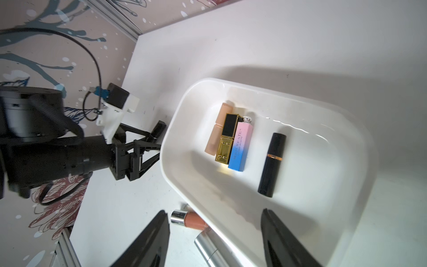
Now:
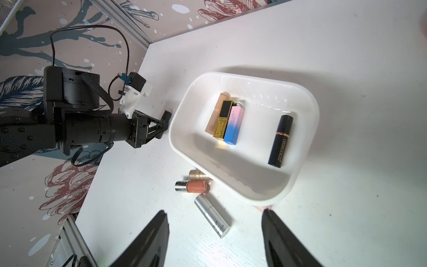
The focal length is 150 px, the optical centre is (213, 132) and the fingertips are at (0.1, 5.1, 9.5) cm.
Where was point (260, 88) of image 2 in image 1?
[272, 101]
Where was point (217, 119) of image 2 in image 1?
[219, 137]
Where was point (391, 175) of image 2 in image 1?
out of view
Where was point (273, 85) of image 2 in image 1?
[288, 101]
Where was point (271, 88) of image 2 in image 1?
[286, 104]
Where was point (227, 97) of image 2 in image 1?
[232, 109]
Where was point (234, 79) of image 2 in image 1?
[239, 88]
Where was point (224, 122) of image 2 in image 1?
[228, 143]
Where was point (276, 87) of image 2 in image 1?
[292, 103]
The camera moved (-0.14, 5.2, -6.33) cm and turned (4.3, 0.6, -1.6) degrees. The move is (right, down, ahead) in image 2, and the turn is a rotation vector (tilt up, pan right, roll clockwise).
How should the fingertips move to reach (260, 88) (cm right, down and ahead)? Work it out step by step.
Same point in image 1: (272, 101)
Lens distortion: small
Without the rotation = (272, 101) rotated by (-4.3, -0.6, 1.6) degrees = (270, 114)
Parallax in y = 114 - 88 = 26 px
Pixels from centre = 114 - 132 = -18 px
Depth = (focal length · move down - pixels from centre · move ahead) / parallax = (150 · 5.2 - (-18) · (-6.33)) / 26 = (780 - 113.94) / 26 = 666.06 / 26 = 25.6 cm
Right of the camera ≈ 8.0 cm
Down from the camera ≈ -6.9 cm
Offset = (right, down, depth) - fingertips = (8.0, -6.9, 25.6) - (0.1, 5.1, 9.5) = (7.9, -12.0, 16.1) cm
Is that point where the fingertips would close? no
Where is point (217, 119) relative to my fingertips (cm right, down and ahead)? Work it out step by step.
Same point in image 1: (219, 137)
Lens distortion: small
Without the rotation = (219, 137) rotated by (-4.3, -0.6, 1.6) degrees = (217, 148)
Parallax in y = 148 - 119 = 29 px
Pixels from centre = 148 - 132 = 16 px
Depth = (focal length · move down - pixels from centre · move ahead) / parallax = (150 · 5.2 - 16 · (-6.33)) / 29 = (780 - (-101.28)) / 29 = 881.28 / 29 = 30.4 cm
Right of the camera ≈ 0.8 cm
Down from the camera ≈ -2.4 cm
Offset = (right, down, depth) - fingertips = (0.8, -2.4, 30.4) - (0.1, 5.1, 9.5) = (0.7, -7.5, 20.9) cm
Is that point where the fingertips would close? no
